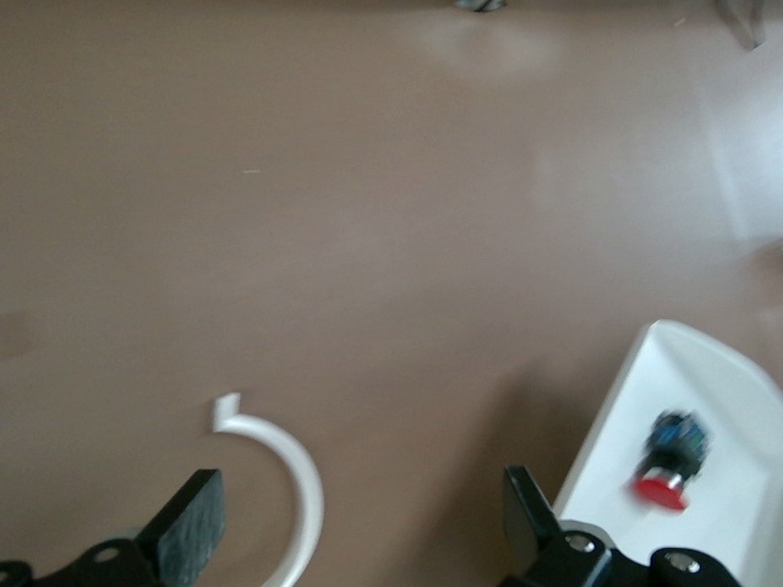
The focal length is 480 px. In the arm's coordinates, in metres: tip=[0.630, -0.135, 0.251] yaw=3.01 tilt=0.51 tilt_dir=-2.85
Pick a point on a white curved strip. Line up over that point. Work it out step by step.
White curved strip: pixel (233, 422)
Where the gripper would land: (243, 409)
Gap right in the image: about -0.009 m
Gap up in the image: about -0.008 m
Image right, in the arm's axes = (cos(yaw), sin(yaw)) = (cos(3.01), sin(3.01)) = (-0.991, 0.131)
Image up, in the arm's axes = (-sin(yaw), cos(yaw)) = (-0.131, -0.991)
Move = gap right * image right + gap up * image up = -0.009 * (-0.991, 0.131) + (-0.008) * (-0.131, -0.991) = (0.010, 0.007) m
New position = tip + move = (0.630, -0.135) + (0.010, 0.007) = (0.640, -0.128) m
Length of the move = sqrt(0.010^2 + 0.007^2) = 0.012 m
Lined up before moving (within 0.02 m)? 0.012 < 0.02, so yes
